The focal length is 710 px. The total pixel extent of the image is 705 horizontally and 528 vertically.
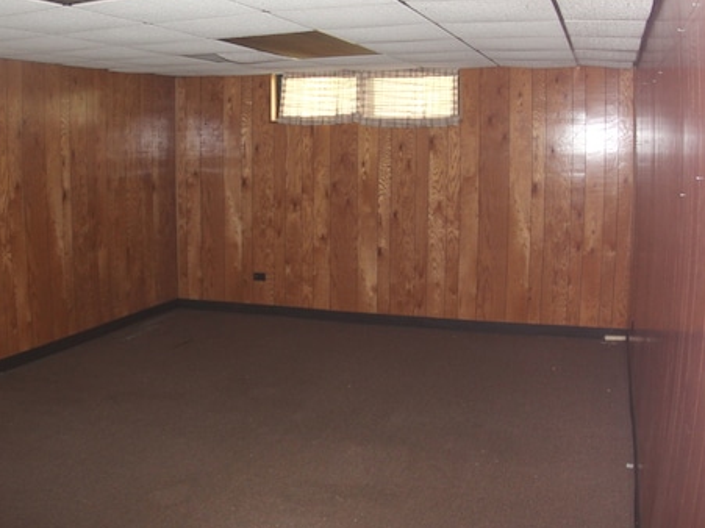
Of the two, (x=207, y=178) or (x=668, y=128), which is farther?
(x=207, y=178)

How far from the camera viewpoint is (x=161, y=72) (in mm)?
5840

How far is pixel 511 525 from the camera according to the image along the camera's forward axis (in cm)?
304

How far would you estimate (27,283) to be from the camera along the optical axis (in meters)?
4.96

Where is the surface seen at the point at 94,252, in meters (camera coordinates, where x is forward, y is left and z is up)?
(5.61, 2.09, 0.09)

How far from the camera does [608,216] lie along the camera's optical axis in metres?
5.63

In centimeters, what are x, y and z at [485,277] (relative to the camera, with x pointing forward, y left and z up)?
(597, -109, -11)

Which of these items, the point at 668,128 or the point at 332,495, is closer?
the point at 668,128

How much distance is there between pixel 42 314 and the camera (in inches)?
202

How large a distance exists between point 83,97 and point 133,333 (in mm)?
1966

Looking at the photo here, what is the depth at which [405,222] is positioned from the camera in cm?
608

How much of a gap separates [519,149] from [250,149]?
2.36 meters

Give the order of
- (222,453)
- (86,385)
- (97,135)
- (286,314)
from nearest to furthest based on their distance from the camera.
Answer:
(222,453) < (86,385) < (97,135) < (286,314)

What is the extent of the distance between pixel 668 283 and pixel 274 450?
2.23 meters

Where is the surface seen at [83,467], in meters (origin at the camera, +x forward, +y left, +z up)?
(3.46, 1.33, -1.01)

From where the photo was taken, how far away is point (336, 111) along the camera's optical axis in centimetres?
611

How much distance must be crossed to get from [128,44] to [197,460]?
7.61ft

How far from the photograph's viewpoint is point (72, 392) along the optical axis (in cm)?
448

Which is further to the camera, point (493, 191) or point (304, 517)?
point (493, 191)

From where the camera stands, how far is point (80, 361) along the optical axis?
5092 mm

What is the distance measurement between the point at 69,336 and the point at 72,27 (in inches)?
113

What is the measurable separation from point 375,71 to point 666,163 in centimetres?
374

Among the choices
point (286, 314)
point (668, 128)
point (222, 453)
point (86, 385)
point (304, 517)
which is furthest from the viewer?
point (286, 314)
